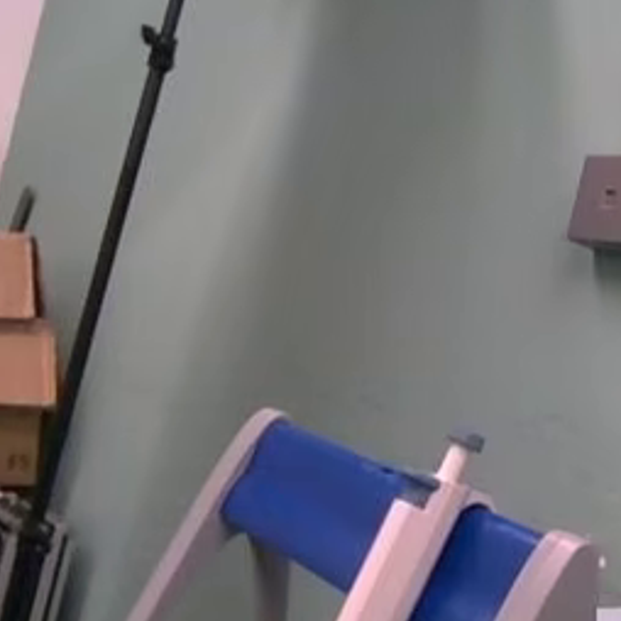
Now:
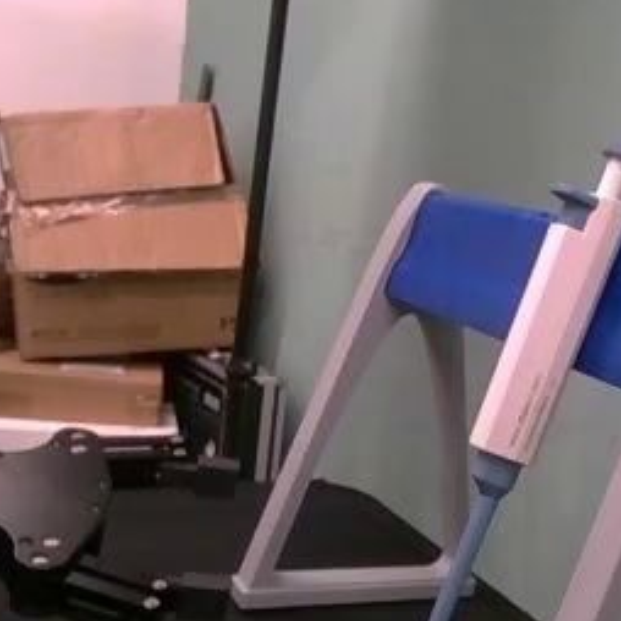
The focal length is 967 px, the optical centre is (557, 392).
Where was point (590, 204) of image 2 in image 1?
[432, 486]
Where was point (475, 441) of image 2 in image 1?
out of view
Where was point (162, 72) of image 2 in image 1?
out of view
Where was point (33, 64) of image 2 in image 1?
out of view
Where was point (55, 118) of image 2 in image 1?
out of view
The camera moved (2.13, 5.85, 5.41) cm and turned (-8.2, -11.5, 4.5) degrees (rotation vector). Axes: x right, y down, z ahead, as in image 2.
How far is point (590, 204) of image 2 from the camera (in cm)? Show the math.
Match in image 1: (432, 486)
Lens distortion: small
With the camera's turn undone = (432, 486) rotated by (8.2, 11.5, -4.5) degrees = (629, 349)
Disparity in y = 349 - 204 = 145 px
Pixels from centre = 349 - 392 = -43 px
Depth = (focal length * move down - pixels from centre * move ahead) / disparity = (967 * 5.85 - (-43) * 5.41) / 145 = (5656.95 - (-232.63)) / 145 = 5889.58 / 145 = 40.6 cm
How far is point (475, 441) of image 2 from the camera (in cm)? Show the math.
Match in image 1: out of view, so can't triangulate
Depth by eye ~ 41.2 cm
